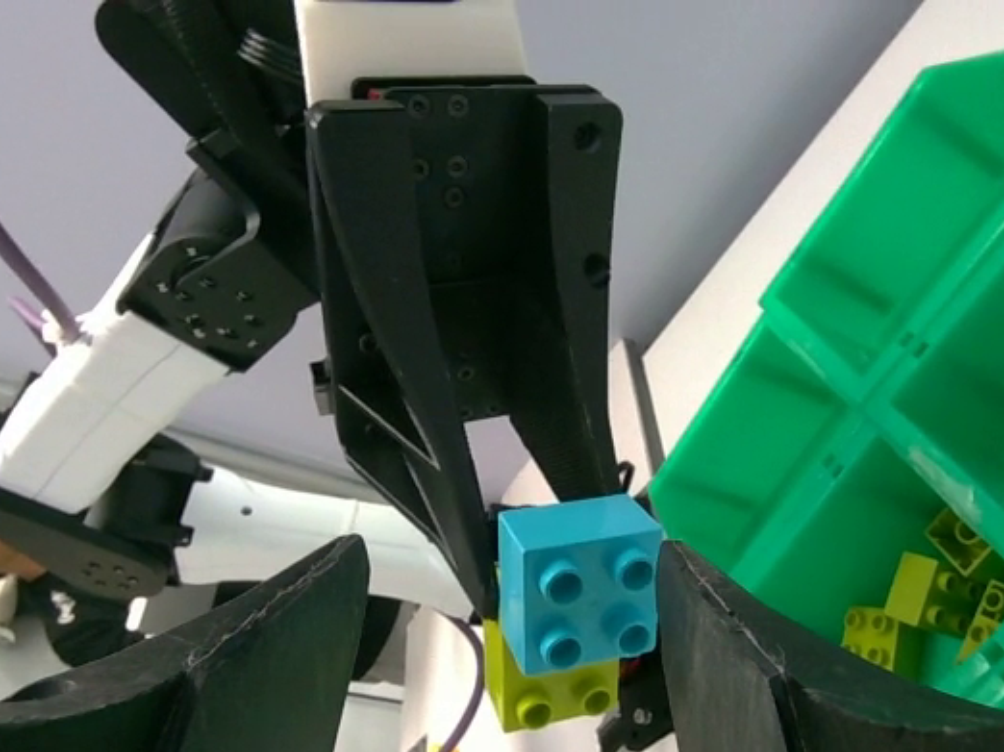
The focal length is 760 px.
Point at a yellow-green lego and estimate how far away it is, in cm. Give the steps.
Position in the image: (560, 695)
Opposite edges: (487, 676), (618, 676)
Size in the image = 618 - 487 = 131 px
Real size ≈ 3.3 cm
Depth = focal length · real size / size in the image = 760 · 3.3 / 131 = 19.1 cm
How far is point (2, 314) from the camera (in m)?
0.692
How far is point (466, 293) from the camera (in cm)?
21.7
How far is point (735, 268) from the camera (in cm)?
63.5
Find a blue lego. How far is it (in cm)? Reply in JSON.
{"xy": [577, 583], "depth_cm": 15.7}
